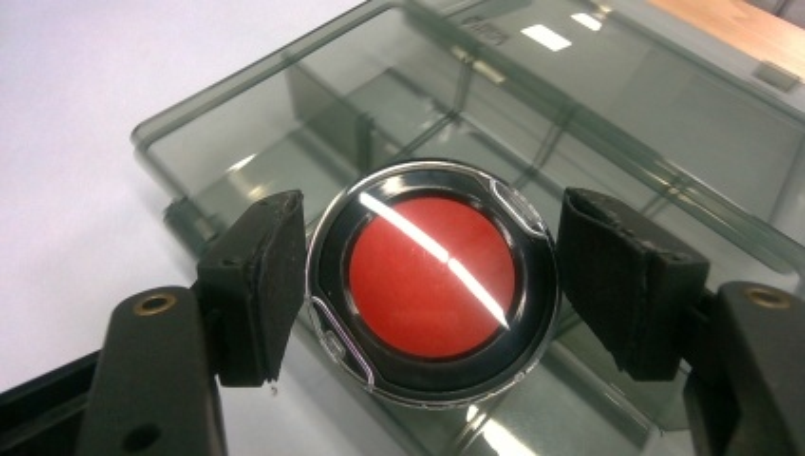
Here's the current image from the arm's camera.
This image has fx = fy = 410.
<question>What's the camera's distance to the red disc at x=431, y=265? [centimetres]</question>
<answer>about 8.9 cm</answer>
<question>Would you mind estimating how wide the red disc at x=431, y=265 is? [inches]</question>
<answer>about 1.4 in</answer>
